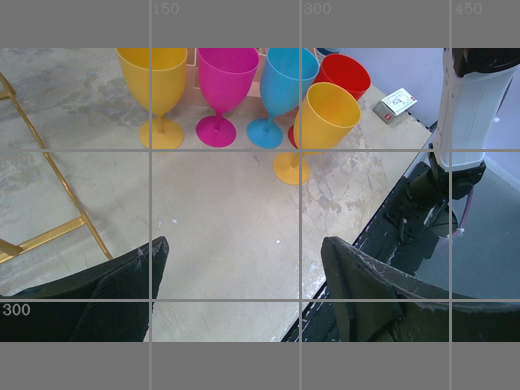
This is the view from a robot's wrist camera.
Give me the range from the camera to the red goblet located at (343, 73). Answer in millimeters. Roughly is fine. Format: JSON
{"answer_mm": 435}
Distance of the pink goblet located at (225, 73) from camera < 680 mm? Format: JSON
{"answer": true}
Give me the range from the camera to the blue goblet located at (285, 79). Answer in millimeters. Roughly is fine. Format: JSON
{"answer_mm": 367}
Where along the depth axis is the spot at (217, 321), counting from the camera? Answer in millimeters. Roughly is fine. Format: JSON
{"answer_mm": 353}
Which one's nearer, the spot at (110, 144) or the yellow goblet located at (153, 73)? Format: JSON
{"answer": "yellow goblet located at (153, 73)"}
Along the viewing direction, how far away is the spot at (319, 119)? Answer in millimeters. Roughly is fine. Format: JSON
{"answer_mm": 344}
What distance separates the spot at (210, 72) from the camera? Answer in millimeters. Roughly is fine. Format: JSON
{"answer_mm": 342}
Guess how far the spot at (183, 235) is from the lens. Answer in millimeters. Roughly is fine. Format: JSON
{"answer_mm": 393}
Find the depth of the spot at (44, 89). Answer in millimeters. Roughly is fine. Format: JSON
{"answer_mm": 445}
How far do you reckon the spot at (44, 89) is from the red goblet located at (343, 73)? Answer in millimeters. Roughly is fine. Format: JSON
{"answer_mm": 508}
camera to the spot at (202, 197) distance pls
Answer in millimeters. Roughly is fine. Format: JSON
{"answer_mm": 430}
